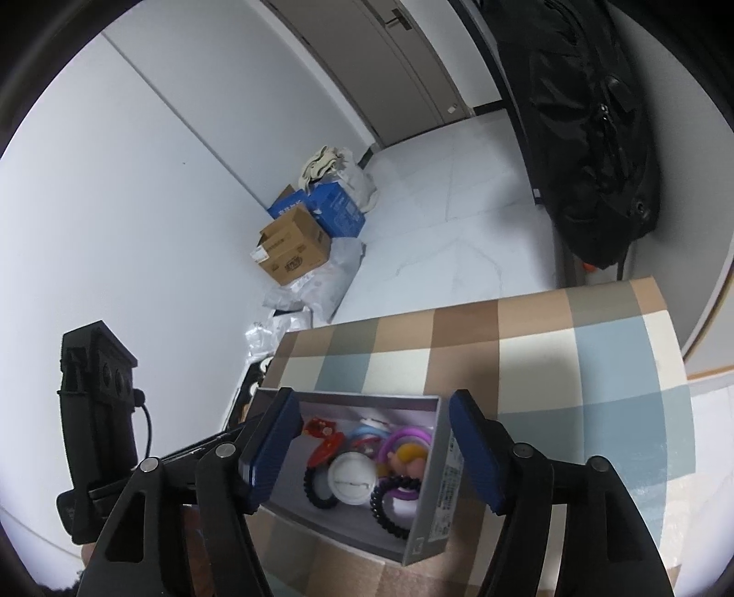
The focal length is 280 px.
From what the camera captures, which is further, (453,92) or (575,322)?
(453,92)

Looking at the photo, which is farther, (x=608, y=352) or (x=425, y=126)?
(x=425, y=126)

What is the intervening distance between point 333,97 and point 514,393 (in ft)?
8.204

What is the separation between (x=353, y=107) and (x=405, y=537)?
255.5 cm

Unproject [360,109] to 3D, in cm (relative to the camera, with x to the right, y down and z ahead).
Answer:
(-11.6, -174.3, 189.0)

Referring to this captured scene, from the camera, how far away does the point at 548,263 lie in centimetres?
70.3

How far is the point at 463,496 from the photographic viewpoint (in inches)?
6.19

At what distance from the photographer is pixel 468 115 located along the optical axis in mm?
1710

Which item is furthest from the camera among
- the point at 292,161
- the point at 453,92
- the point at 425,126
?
the point at 425,126

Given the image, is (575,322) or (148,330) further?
(148,330)

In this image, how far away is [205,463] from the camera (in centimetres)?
6.2

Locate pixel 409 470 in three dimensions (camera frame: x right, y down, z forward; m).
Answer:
(0.023, 0.099, 0.166)

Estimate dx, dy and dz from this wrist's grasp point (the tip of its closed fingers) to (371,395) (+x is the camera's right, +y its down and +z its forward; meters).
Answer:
(-0.003, 0.011, 0.045)

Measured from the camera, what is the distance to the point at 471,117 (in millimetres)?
1710

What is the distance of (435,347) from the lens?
24.8 centimetres

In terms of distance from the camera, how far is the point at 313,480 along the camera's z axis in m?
0.220

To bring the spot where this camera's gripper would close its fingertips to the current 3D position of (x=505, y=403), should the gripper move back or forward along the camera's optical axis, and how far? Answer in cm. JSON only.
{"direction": "forward", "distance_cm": 5.4}

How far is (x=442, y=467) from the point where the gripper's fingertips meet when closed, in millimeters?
60

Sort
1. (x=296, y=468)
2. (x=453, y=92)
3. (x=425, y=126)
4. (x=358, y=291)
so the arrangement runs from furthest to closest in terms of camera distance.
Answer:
(x=425, y=126) > (x=453, y=92) > (x=358, y=291) > (x=296, y=468)

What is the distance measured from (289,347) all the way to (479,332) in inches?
9.70

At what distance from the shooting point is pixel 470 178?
46.15 inches

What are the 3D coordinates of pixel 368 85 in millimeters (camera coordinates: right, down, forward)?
(-49, -1854, 1684)

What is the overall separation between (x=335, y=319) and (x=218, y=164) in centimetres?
90.3

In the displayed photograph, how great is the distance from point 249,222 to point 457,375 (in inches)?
48.19

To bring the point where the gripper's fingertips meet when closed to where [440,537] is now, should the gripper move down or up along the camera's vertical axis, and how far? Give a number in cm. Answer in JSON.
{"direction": "down", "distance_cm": 9.6}

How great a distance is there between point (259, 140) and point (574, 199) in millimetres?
1505

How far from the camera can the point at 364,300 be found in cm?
105.0
